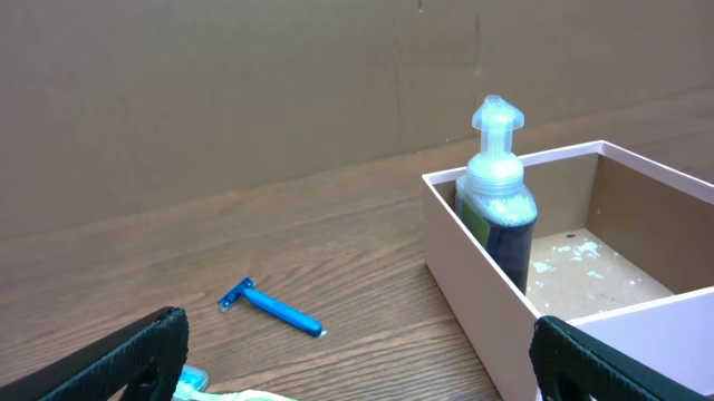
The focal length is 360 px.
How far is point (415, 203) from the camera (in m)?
0.491
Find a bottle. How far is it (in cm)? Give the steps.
Location: (497, 209)
Edge pixels: (456, 191), (529, 194)
Span in the image = √((529 - 456)² + (194 - 191)²) = 73 px
Actual span ≈ 5.8 cm
Distance = focal length · actual span / span in the image = 360 · 5.8 / 73 = 28.6 cm
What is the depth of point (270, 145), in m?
0.584
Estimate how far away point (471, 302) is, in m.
0.267
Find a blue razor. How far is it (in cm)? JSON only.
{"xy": [269, 304], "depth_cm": 33.6}
